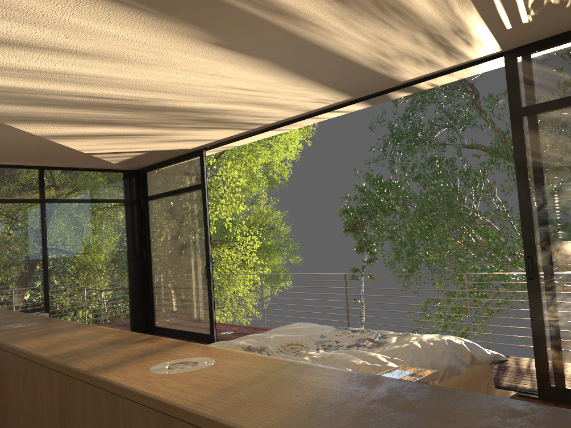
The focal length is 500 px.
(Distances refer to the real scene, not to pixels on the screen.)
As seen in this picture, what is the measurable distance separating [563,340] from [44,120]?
12.0ft

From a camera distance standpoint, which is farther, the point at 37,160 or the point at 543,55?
the point at 37,160

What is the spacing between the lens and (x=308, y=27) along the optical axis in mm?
2218

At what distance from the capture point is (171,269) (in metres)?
7.22

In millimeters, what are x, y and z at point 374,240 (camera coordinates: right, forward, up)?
(4362, 24343, -1318)

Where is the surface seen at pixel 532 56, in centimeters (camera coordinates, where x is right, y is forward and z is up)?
(172, 337, 110)

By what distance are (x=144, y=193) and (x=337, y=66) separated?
17.8 ft

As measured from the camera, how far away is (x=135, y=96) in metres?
3.01

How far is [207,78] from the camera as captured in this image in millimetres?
2840

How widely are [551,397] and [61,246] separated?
6268 mm

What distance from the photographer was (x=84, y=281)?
7.33 meters

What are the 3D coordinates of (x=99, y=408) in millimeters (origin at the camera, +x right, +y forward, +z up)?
(-388, 1090, -407)

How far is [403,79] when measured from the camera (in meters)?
3.95

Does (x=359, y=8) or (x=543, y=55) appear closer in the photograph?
(x=359, y=8)

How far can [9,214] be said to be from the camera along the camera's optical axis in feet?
22.3

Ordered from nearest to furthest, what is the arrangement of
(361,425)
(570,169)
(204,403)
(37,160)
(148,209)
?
1. (361,425)
2. (204,403)
3. (570,169)
4. (37,160)
5. (148,209)

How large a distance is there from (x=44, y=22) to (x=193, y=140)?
3850 mm

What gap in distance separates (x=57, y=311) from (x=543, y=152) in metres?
6.37

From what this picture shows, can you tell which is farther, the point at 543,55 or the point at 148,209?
the point at 148,209

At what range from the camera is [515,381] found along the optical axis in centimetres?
381

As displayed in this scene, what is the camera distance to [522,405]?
70cm

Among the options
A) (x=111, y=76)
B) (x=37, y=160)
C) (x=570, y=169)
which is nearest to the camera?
(x=111, y=76)

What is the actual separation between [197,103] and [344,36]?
1.39m
